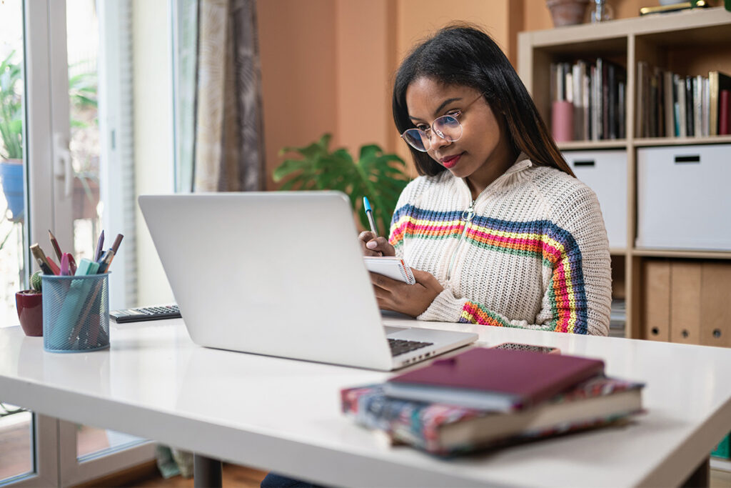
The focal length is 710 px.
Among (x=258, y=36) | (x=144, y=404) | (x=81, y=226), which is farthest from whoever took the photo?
(x=258, y=36)

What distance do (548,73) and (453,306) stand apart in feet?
5.53

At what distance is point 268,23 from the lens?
296 cm

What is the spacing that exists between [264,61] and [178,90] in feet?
1.63

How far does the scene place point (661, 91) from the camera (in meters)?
2.43

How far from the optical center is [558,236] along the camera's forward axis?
1.32 m

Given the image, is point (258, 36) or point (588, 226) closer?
point (588, 226)

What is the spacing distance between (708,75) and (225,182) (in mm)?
1681

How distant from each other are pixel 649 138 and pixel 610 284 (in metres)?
1.24

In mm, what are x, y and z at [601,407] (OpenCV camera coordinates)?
(201, 139, 605)

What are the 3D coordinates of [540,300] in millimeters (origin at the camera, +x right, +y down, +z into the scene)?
(340, 109, 1376)

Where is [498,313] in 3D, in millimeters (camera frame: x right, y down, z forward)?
(263, 137, 1403)

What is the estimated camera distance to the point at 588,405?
1.97 ft

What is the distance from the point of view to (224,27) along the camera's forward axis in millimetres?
2562

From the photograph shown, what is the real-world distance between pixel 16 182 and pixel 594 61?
206 cm

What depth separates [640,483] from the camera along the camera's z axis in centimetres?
51

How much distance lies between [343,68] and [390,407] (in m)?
2.84

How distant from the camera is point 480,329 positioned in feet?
3.73

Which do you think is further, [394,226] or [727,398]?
[394,226]

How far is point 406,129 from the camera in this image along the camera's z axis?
1591mm

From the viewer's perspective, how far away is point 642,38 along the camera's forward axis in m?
2.40

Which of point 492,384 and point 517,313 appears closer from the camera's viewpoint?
point 492,384

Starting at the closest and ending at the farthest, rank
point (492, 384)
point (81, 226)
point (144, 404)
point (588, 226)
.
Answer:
point (492, 384)
point (144, 404)
point (588, 226)
point (81, 226)
